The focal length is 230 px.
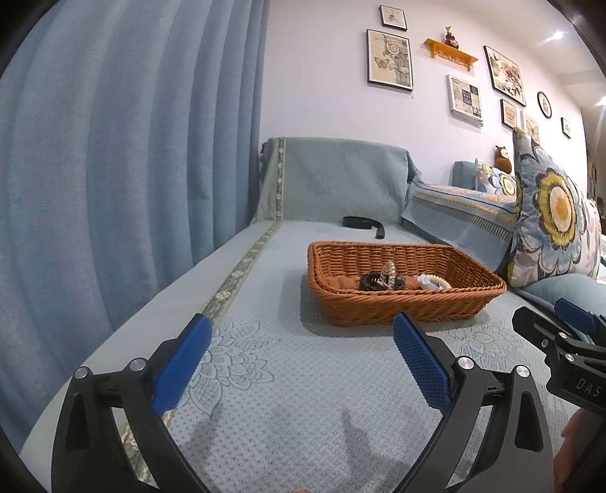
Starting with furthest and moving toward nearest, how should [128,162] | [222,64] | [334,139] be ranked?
[334,139]
[222,64]
[128,162]

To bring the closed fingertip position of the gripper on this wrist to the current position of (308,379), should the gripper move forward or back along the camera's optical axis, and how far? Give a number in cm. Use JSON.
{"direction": "forward", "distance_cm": 6.3}

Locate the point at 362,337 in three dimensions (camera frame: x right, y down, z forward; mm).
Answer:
(70, 102, 254)

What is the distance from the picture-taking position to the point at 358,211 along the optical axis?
112.6cm

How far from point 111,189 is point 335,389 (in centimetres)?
46.0

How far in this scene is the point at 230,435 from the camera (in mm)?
128

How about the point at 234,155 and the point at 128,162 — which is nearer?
the point at 128,162

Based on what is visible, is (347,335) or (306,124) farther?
(306,124)

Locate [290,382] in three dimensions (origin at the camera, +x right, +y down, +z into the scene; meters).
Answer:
(-0.011, 0.121, 0.189)

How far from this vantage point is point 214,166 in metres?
0.73

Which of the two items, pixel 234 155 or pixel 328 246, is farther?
pixel 234 155

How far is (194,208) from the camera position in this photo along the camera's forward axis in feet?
2.13

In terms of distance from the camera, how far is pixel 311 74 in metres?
1.12

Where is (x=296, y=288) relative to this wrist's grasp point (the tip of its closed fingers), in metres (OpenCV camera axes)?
(-0.010, 0.027, 0.245)

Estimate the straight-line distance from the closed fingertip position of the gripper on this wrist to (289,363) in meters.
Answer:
0.12

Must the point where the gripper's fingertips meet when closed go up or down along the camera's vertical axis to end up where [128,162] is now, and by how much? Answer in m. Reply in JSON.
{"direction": "up", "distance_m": 0.198}

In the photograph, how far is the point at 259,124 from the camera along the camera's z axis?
3.972 feet

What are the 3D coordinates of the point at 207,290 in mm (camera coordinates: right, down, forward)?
(-162, 68, 370)

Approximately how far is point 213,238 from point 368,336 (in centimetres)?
68.1

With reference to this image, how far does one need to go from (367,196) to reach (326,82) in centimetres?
76.4

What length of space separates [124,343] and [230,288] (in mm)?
199

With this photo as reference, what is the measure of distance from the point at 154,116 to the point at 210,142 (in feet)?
0.80

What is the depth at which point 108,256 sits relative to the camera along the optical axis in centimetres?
31.5

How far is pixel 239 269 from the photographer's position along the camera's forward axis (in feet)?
1.49

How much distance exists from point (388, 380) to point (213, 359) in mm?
177

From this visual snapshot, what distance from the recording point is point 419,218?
0.96 metres

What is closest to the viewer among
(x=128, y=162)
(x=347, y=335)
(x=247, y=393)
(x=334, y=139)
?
(x=247, y=393)
